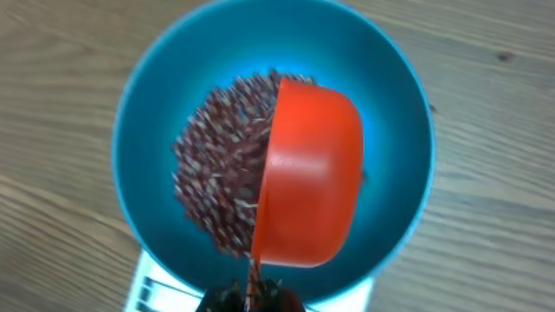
Q1. How far away from the viewer does the surface at 471,286 sit in centimetres?
A1. Roughly 31.0 cm.

Q2. How far would I have to move to get from the surface at 251,122 to the surface at 471,286 in a straight line in centimetres?
A2. Approximately 18.7 cm.

Q3. Find the distance between the surface at 305,118 and the camera. Measure in centimetres.
A3. The depth is 13.4 cm.

Q4. Give an estimate of the distance between the surface at 83,84 and the surface at 275,260. Measure in centimetres.
A4. Best guess: 28.0 cm.

Q5. Measure how much further back the surface at 83,84 is relative to the surface at 251,122. Measure in centimetres.
A5. Estimated 6.9 cm.

